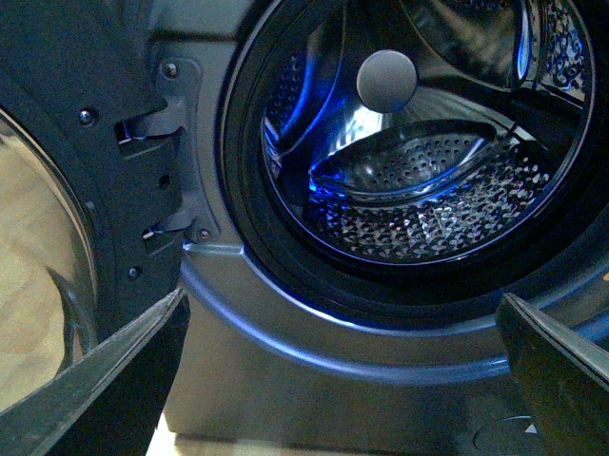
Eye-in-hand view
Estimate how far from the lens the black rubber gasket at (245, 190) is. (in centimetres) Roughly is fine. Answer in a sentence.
The estimated depth of the black rubber gasket at (245, 190) from the camera is 35 centimetres.
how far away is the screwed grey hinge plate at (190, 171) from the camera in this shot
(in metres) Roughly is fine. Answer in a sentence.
The screwed grey hinge plate at (190, 171) has a depth from the camera of 0.33 metres.
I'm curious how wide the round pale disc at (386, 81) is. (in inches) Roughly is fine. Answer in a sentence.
The round pale disc at (386, 81) has a width of 4 inches.
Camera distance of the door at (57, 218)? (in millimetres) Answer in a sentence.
Measured from the camera, the door at (57, 218) is 225 millimetres away.
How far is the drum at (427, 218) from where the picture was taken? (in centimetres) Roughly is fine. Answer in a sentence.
The range from the camera to the drum at (427, 218) is 60 centimetres.
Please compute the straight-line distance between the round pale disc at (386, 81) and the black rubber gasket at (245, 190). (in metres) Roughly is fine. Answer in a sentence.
The estimated distance from the black rubber gasket at (245, 190) to the round pale disc at (386, 81) is 0.49 metres.
